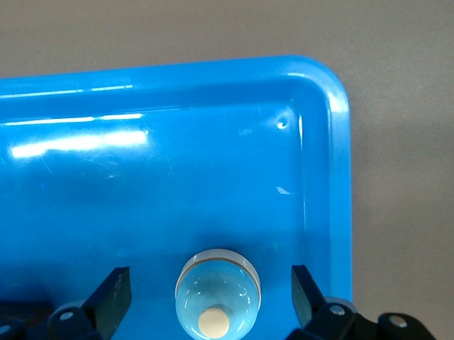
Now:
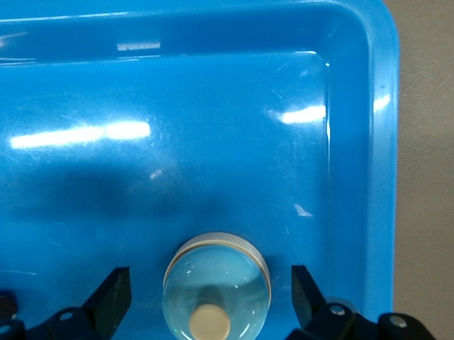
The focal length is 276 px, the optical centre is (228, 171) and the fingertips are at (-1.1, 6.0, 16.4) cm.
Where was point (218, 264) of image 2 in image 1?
[217, 275]
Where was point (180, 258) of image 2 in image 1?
[188, 272]
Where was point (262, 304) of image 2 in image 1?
[253, 304]
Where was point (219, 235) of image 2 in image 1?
[218, 251]
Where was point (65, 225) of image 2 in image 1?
[92, 247]
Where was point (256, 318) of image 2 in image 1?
[249, 315]
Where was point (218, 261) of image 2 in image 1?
[217, 273]
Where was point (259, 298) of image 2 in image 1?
[251, 300]
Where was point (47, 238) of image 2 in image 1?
[77, 259]
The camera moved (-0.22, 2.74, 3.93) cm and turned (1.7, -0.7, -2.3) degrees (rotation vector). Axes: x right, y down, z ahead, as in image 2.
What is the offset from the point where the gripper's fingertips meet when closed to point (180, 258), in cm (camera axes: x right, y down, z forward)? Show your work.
Same point in image 1: (188, 272)
Lens distortion: small
Without the rotation = (188, 272) rotated by (-1.7, 0.7, 2.3) degrees = (187, 280)
Shift in y = 280 − 258 = 22 px
Pixels from centre = 280 − 171 = 109 px
Depth = (focal length × move down − pixels from centre × move ahead) / shift = (276 × 2.74 − 109 × 3.93) / 22 = (756.24 − 428.37) / 22 = 327.87 / 22 = 14.9 cm
Right of the camera = (x − centre x) × depth / focal length = (180 − 228) × 14.9 / 276 = -2.6 cm
Down from the camera = (y − centre y) × depth / focal length = (258 − 171) × 14.9 / 276 = 4.7 cm
From the fingertips = (right, down, depth) − fingertips = (-2.6, 4.7, 14.9) − (-1.1, 6.0, 16.4) = (-1.5, -1.3, -1.5) cm
Between the fingers? maybe
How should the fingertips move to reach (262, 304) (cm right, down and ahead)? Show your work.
Same point in image 1: (253, 304)
Lens distortion: small
Without the rotation = (253, 304) rotated by (-1.7, 0.7, 2.3) degrees = (251, 315)
Shift in x = 251 − 262 = -11 px
Pixels from centre = 251 − 228 = 23 px
Depth = (focal length × move right − pixels from centre × move ahead) / shift = (276 × (-0.22) − 23 × 3.93) / (-11) = (-60.72 − 90.39) / (-11) = -151.11 / (-11) = 13.7 cm
Right of the camera = (x − centre x) × depth / focal length = (262 − 228) × 13.7 / 276 = 1.7 cm
Down from the camera = (y − centre y) × depth / focal length = (304 − 171) × 13.7 / 276 = 6.6 cm
From the fingertips = (right, down, depth) − fingertips = (1.7, 6.6, 13.7) − (-1.1, 6.0, 16.4) = (2.8, 0.6, -2.7) cm
Between the fingers? maybe
